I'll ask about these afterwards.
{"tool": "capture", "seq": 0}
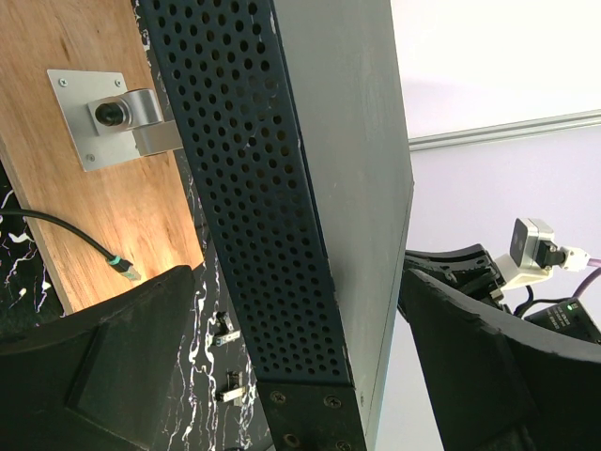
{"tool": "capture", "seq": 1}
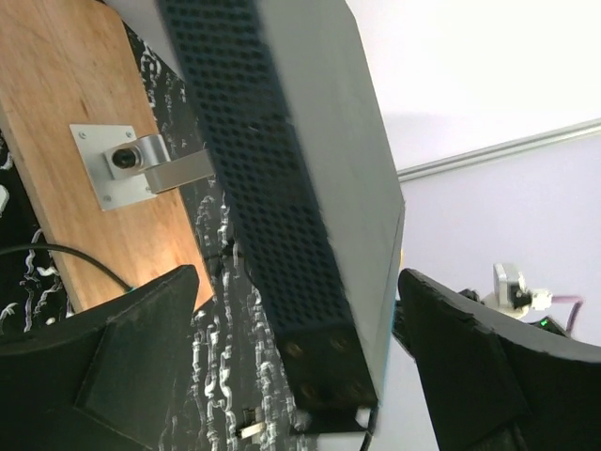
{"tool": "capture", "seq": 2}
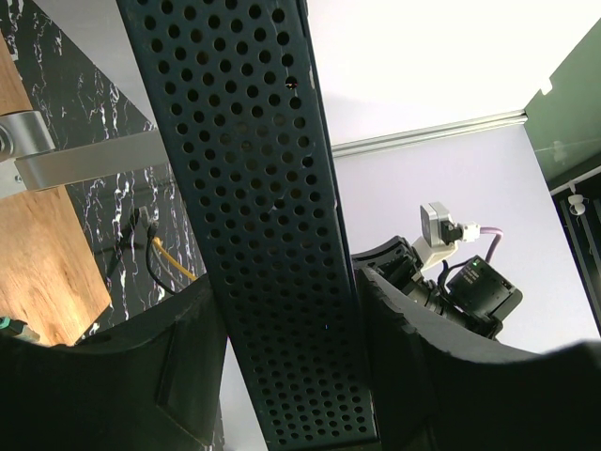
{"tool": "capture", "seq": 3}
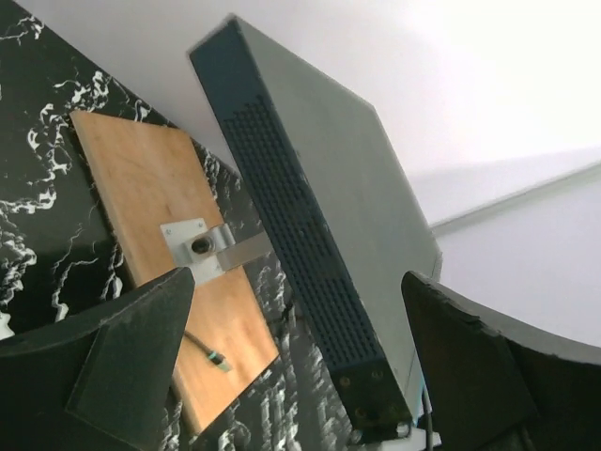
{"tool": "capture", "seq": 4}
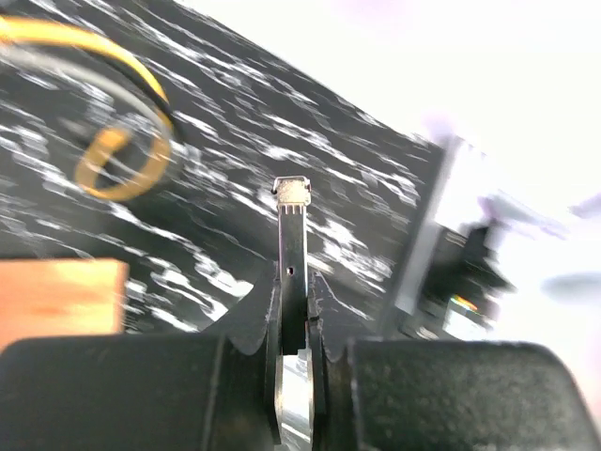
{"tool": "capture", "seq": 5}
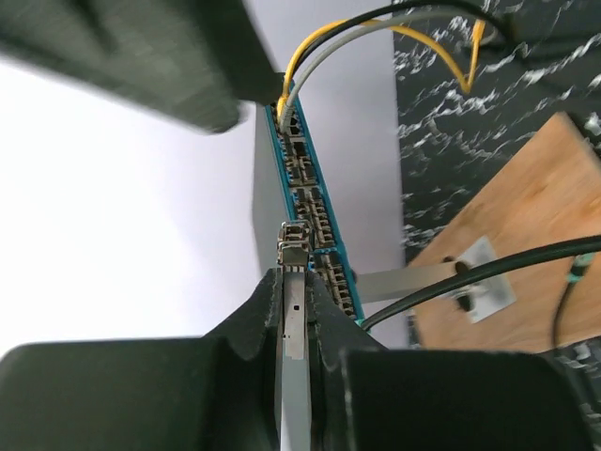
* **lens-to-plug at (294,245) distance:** 12.0 centimeters.
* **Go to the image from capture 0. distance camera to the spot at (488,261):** 35.6 centimeters.
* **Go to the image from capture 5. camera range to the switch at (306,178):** 34.7 centimeters.
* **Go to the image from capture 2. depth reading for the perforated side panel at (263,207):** 10.1 centimeters.
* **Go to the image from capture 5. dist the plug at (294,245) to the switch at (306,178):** 23.3 centimeters.
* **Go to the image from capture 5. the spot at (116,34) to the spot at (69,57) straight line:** 1.5 centimeters.
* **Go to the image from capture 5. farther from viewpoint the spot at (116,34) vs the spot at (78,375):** The spot at (116,34).
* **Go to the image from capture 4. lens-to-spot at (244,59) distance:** 62.7 centimeters.
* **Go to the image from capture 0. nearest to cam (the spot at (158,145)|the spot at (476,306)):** The spot at (476,306).
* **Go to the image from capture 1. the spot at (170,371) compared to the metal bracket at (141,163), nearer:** The spot at (170,371).
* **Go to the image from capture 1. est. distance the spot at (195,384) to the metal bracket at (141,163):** 31.3 centimeters.
